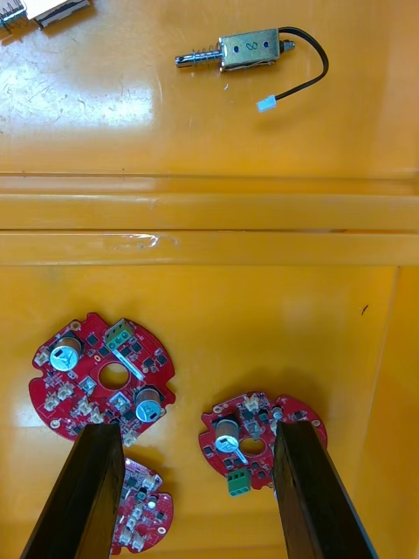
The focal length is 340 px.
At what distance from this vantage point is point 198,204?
14.1 cm

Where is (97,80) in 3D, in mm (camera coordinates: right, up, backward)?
(-56, 102, -183)

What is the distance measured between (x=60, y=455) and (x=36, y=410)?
57 millimetres

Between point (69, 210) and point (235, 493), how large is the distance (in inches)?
9.25

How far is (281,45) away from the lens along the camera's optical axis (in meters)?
0.175

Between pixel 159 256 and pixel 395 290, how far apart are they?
0.563 feet

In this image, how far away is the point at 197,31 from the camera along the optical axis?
178 millimetres

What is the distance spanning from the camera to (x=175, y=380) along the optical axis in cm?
23.8

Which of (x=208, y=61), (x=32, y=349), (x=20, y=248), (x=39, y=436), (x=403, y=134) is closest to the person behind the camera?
(x=20, y=248)

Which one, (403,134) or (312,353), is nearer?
(403,134)

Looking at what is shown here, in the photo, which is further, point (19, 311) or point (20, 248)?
point (19, 311)

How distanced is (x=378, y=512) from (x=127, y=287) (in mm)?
246

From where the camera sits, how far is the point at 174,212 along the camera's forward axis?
0.463 ft

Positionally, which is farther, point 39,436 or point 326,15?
point 39,436

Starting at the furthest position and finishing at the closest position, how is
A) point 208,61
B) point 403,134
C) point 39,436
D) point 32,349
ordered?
point 39,436, point 32,349, point 403,134, point 208,61

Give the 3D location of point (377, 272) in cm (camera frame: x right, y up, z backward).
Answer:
(11.6, -0.1, -22.5)

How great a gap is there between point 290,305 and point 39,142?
18.0 centimetres

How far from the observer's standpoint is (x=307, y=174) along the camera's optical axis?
20.3 centimetres

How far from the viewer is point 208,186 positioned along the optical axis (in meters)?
0.196

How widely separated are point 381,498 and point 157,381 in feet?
0.604

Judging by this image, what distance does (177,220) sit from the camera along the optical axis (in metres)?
0.142

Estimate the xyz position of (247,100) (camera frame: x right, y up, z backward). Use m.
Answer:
(0.026, 0.095, -0.190)

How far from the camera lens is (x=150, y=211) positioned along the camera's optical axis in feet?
0.460
